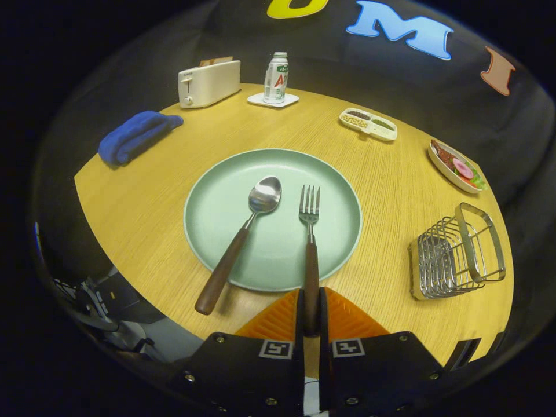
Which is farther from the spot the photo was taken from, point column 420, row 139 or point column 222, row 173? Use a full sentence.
Between point column 420, row 139 and point column 222, row 173, the one lying at greater depth is point column 420, row 139.
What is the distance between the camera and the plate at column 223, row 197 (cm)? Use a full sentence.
From the viewpoint of this photo, the plate at column 223, row 197 is 24.2 cm away.
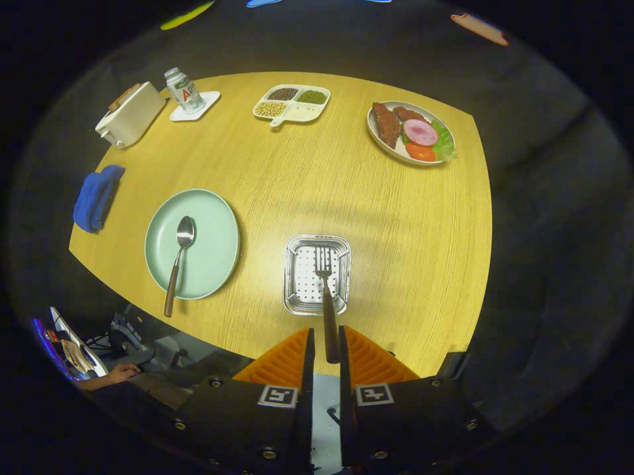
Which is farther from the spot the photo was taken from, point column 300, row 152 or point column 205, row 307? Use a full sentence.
Between point column 300, row 152 and point column 205, row 307, the one lying at greater depth is point column 300, row 152.
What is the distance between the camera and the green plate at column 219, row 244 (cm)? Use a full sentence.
From the viewpoint of this photo, the green plate at column 219, row 244 is 33.8 cm away.
